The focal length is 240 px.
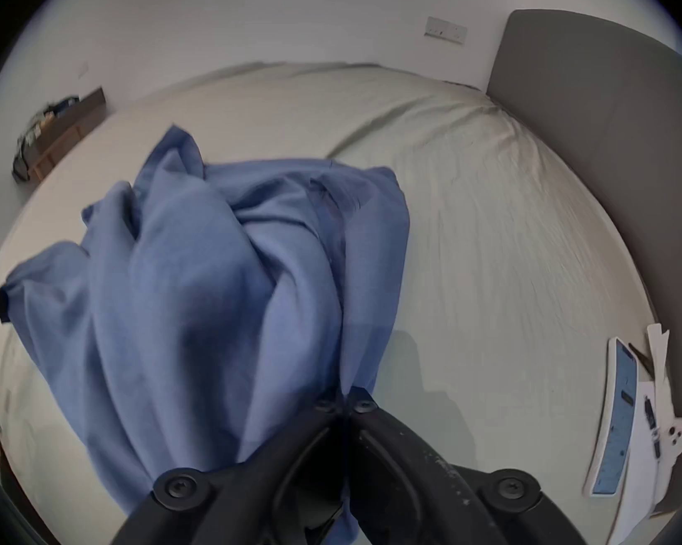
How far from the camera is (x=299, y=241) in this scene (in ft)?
0.481

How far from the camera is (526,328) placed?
0.144 m

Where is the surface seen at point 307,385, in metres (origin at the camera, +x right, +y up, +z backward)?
(-0.016, -0.054, -0.105)

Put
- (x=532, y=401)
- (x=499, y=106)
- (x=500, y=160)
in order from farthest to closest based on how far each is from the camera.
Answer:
(x=499, y=106) > (x=500, y=160) > (x=532, y=401)

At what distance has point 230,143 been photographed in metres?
0.279

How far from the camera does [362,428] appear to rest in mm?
70

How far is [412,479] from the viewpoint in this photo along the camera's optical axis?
4.3cm

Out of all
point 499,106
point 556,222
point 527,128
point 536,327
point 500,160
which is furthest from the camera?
point 499,106

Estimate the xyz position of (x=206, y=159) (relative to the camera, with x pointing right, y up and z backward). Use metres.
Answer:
(-0.175, 0.148, -0.254)

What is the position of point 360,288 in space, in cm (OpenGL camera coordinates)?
(1.1, -0.9, -13.0)

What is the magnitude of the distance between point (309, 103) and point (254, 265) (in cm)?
39.4

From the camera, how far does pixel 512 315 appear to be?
151 mm

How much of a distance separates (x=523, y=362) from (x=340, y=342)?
0.448 feet

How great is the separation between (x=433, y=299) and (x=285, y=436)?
0.430 ft

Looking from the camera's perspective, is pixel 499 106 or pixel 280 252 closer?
pixel 280 252

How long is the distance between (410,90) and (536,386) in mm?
704

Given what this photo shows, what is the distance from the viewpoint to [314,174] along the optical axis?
187 mm

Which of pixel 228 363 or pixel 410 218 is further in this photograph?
pixel 410 218

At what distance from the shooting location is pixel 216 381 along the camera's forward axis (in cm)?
11.2

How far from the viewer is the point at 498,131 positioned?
0.400 m

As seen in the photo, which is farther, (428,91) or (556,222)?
(428,91)

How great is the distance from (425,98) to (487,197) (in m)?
0.429
